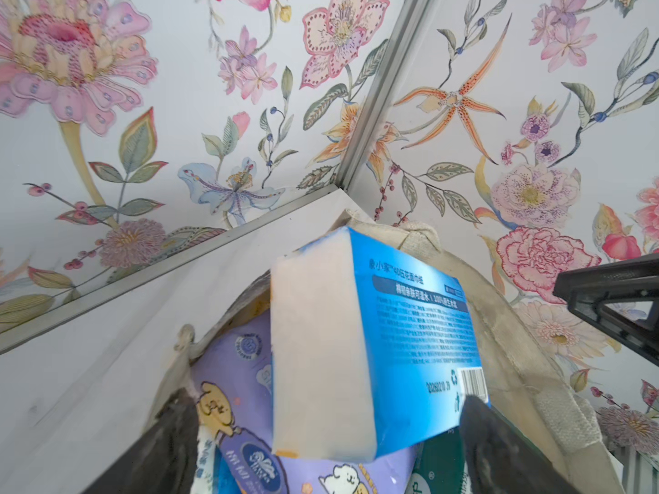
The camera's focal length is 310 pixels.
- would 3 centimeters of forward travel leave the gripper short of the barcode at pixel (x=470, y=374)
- yep
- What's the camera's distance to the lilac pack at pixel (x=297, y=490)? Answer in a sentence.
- From the lens, the lilac pack at pixel (x=297, y=490) is about 15.1 centimeters away.
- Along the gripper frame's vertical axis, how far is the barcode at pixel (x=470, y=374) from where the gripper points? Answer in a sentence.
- The up/down move of the end effector in its own frame that lines it up with the barcode at pixel (x=470, y=374) is 5.8 centimeters down.
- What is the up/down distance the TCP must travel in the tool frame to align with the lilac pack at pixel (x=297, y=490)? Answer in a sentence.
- Aligning the fingers with the lilac pack at pixel (x=297, y=490), as seen in the wrist camera, takes a vertical move of 8.2 centimeters down.
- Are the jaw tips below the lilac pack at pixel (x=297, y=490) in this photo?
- Nope.
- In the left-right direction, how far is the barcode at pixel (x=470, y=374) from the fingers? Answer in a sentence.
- The lateral offset of the barcode at pixel (x=470, y=374) from the gripper fingertips is 8.2 centimeters to the right.
